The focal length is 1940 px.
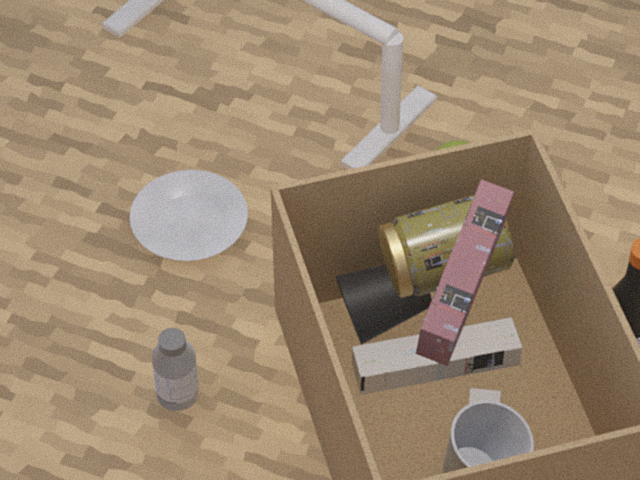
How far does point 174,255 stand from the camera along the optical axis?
7.488 ft

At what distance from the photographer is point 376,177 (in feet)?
6.905

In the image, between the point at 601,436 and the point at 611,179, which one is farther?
the point at 611,179

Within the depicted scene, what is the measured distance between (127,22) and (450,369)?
0.685 meters

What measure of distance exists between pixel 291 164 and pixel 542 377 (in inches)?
16.92

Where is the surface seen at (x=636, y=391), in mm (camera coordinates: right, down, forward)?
(319, 153, 1960)

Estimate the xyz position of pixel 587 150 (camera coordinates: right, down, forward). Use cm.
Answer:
(33.0, -11.1, 240.2)

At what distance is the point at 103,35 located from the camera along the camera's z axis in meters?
2.531

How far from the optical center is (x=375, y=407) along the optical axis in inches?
85.00

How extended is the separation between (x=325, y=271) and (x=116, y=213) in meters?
0.293

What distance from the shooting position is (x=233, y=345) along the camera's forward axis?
2.217 meters

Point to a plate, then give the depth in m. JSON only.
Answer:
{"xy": [188, 215], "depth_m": 2.333}

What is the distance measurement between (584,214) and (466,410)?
1.303 feet

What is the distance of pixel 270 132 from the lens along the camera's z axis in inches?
95.39

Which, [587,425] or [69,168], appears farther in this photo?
[69,168]

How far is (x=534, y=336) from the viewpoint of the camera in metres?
2.219

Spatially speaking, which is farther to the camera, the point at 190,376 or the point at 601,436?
the point at 190,376

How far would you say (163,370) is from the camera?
82.90 inches
